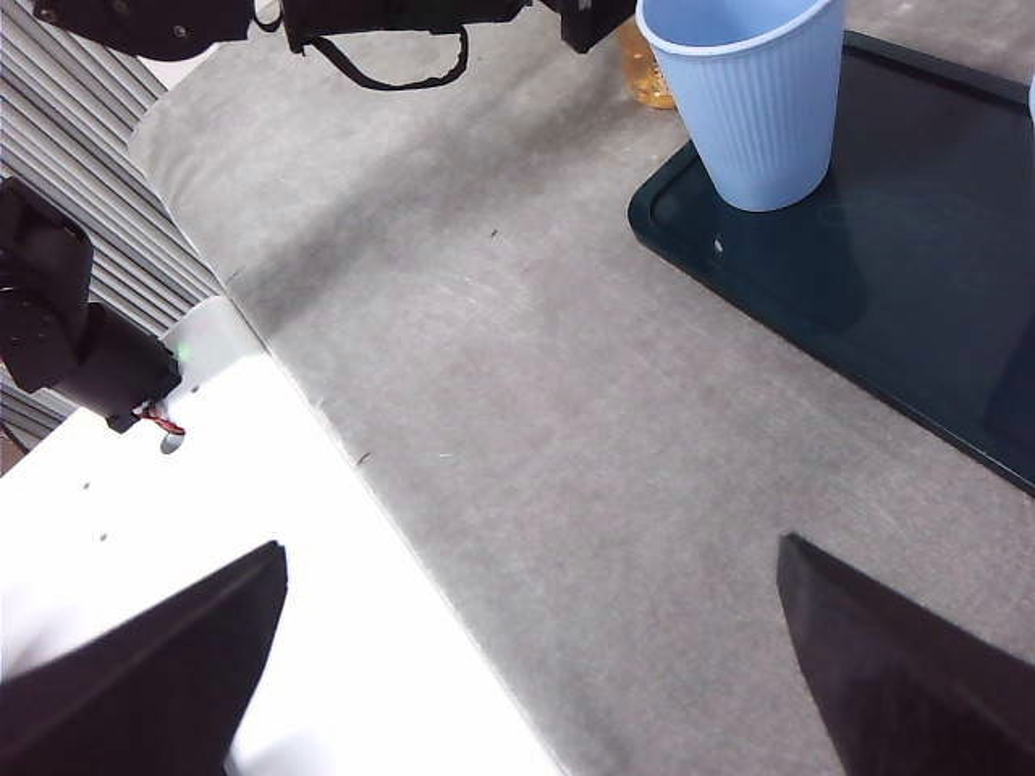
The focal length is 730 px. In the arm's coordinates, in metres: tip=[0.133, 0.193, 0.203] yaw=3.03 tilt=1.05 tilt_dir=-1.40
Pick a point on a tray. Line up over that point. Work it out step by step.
Tray: at (896, 275)
Going straight down, the gripper lands at: (751, 741)
Gap right in the image ≈ 0.093 m
Gap up in the image ≈ 0.175 m
Image right, in the arm's axes = (cos(yaw), sin(yaw)) = (cos(3.03), sin(3.03)) = (-0.994, 0.111)
Image up, in the arm's axes = (-sin(yaw), cos(yaw)) = (-0.111, -0.994)
Move = gap right · image right + gap up · image up = 0.093 · (-0.994, 0.111) + 0.175 · (-0.111, -0.994) = (-0.112, -0.164) m
Target = tip + move = (0.133, 0.193) + (-0.112, -0.164) = (0.021, 0.029) m
Distance to move = √((-0.112)² + (-0.164)²) = 0.199 m
Lined up before moving (within 0.02 m)? 0.199 ≥ 0.02, so no
